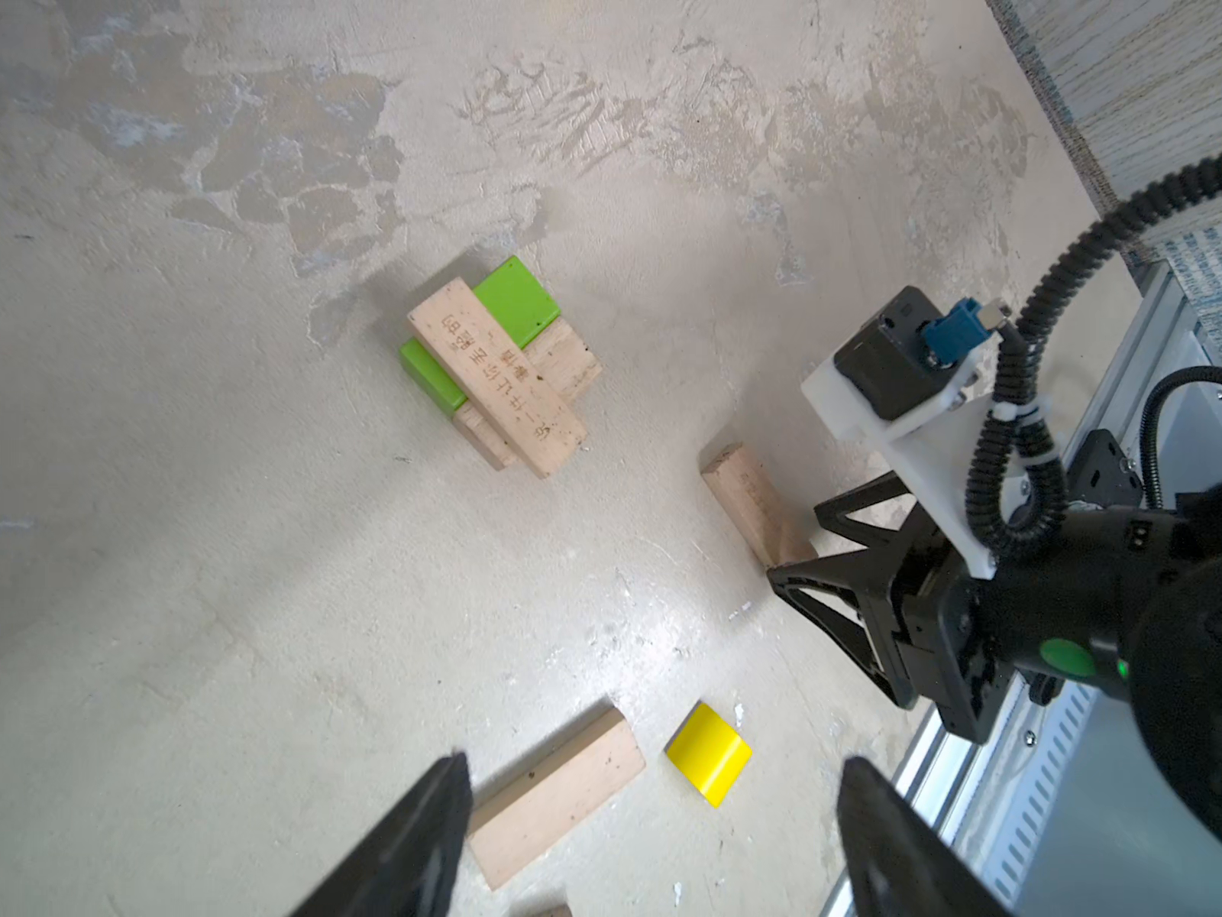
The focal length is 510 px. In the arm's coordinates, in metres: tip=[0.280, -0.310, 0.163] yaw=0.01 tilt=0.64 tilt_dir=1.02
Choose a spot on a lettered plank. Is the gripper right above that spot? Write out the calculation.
Lettered plank: pixel (521, 406)
Spot straight below the gripper: (528, 583)
Error right in the image ≈ -0.009 m
Error up in the image ≈ 0.071 m
Image right, in the arm's axes = (cos(yaw), sin(yaw)) = (cos(0.01), sin(0.01)) = (1.000, 0.010)
Image up, in the arm's axes = (-sin(yaw), cos(yaw)) = (-0.010, 1.000)
Move = error right * image right + error up * image up = -0.009 * (1.000, 0.010) + 0.071 * (-0.010, 1.000) = (-0.010, 0.071) m
Goal = tip + move = (0.280, -0.310) + (-0.010, 0.071) = (0.270, -0.239) m
Distance to move = sqrt((-0.010)^2 + 0.071^2) = 0.072 m
Lined up (within 0.02 m)? 0.072 >= 0.02, so no
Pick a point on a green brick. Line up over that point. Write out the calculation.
Green brick: pixel (515, 299)
Spot straight below the gripper: (528, 583)
Error right in the image ≈ -0.010 m
Error up in the image ≈ 0.115 m
Image right, in the arm's axes = (cos(yaw), sin(yaw)) = (cos(0.01), sin(0.01)) = (1.000, 0.010)
Image up, in the arm's axes = (-sin(yaw), cos(yaw)) = (-0.010, 1.000)
Move = error right * image right + error up * image up = -0.010 * (1.000, 0.010) + 0.115 * (-0.010, 1.000) = (-0.011, 0.115) m
Goal = tip + move = (0.280, -0.310) + (-0.011, 0.115) = (0.269, -0.195) m
Distance to move = sqrt((-0.011)^2 + 0.115^2) = 0.116 m
Lined up to begin with (within 0.02 m)? 0.116 >= 0.02, so no
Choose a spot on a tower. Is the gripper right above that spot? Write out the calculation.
Tower: pixel (489, 365)
Spot straight below the gripper: (528, 583)
Error right in the image ≈ -0.021 m
Error up in the image ≈ 0.084 m
Image right, in the arm's axes = (cos(yaw), sin(yaw)) = (cos(0.01), sin(0.01)) = (1.000, 0.010)
Image up, in the arm's axes = (-sin(yaw), cos(yaw)) = (-0.010, 1.000)
Move = error right * image right + error up * image up = -0.021 * (1.000, 0.010) + 0.084 * (-0.010, 1.000) = (-0.022, 0.084) m
Goal = tip + move = (0.280, -0.310) + (-0.022, 0.084) = (0.258, -0.226) m
Distance to move = sqrt((-0.022)^2 + 0.084^2) = 0.087 m
Lined up (within 0.02 m)? 0.087 >= 0.02, so no
